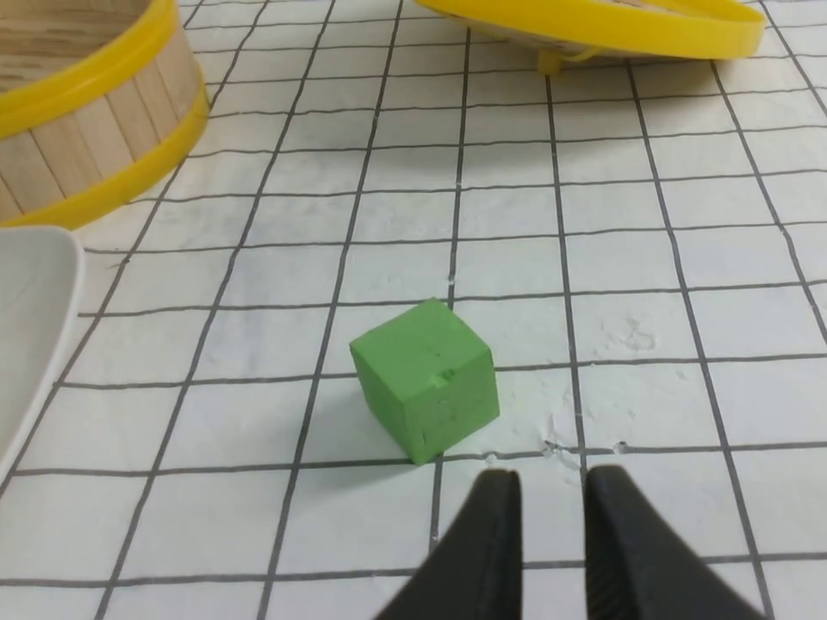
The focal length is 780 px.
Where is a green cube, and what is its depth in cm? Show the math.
Location: (423, 362)
Edge pixels: (391, 319), (466, 436)
Apparent size = √((466 − 391)² + (436 − 319)²) = 139 px
Physical size ≈ 4.7 cm
Depth = focal length × physical size ÷ apparent size = 780 × 4.7 ÷ 139 = 26.4 cm
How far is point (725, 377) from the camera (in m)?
0.283
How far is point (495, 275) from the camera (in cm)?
33.0
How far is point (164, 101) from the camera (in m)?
0.387
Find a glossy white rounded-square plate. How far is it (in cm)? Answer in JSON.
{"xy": [17, 265], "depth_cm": 32.0}
